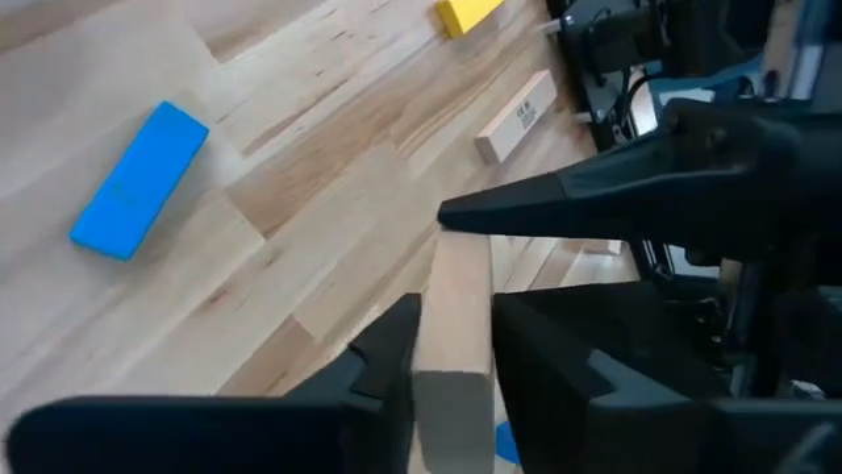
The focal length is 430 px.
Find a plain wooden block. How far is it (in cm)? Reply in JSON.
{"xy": [501, 136], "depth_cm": 37.9}
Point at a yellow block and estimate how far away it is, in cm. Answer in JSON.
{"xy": [457, 21], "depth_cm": 33.6}
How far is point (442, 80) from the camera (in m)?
0.35
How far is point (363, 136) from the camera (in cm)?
29.8
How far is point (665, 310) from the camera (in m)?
0.14
